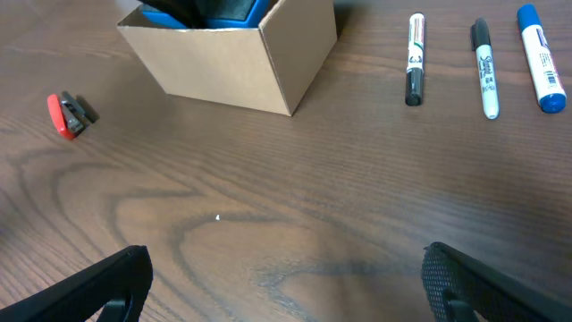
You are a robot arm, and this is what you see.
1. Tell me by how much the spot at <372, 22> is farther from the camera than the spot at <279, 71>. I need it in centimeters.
About 9.9 cm
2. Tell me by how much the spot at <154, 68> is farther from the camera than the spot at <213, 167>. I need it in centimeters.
About 5.6 cm
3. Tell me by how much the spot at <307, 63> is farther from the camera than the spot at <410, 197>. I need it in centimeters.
About 9.2 cm
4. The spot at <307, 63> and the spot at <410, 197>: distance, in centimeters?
About 17.3 cm
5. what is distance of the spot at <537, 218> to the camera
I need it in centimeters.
About 18.4 cm
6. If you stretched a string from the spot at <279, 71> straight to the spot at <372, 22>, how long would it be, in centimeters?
About 17.7 cm
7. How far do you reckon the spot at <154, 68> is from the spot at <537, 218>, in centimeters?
About 38.2 cm
